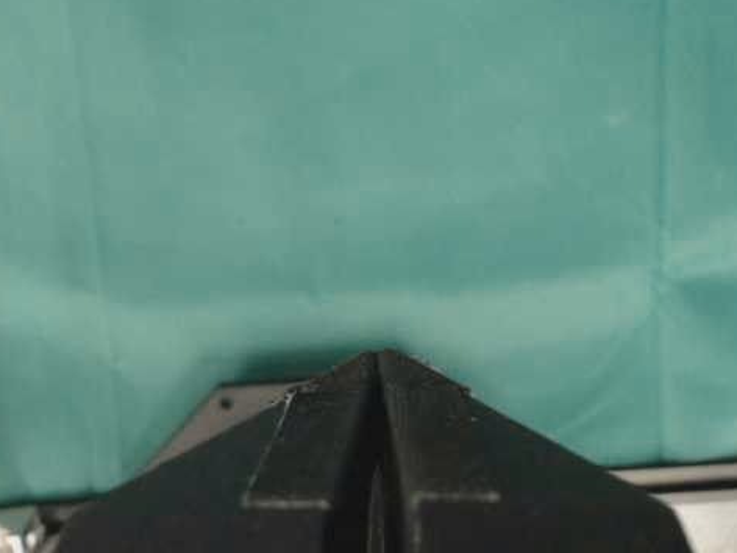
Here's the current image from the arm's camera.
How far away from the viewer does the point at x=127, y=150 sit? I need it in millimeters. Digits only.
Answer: 416
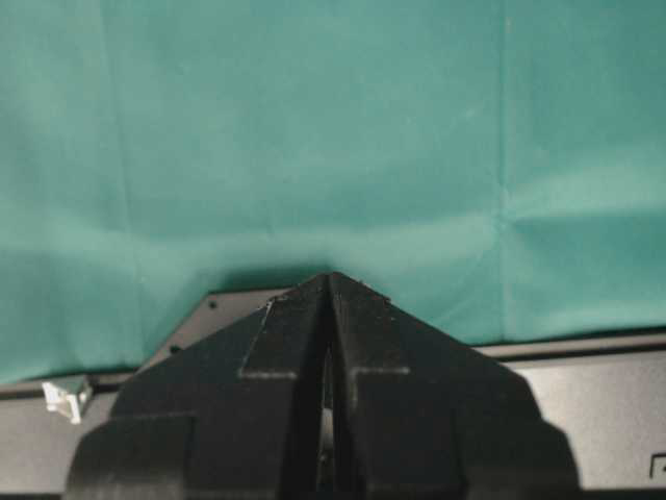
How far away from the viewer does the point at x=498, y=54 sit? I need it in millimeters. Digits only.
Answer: 403
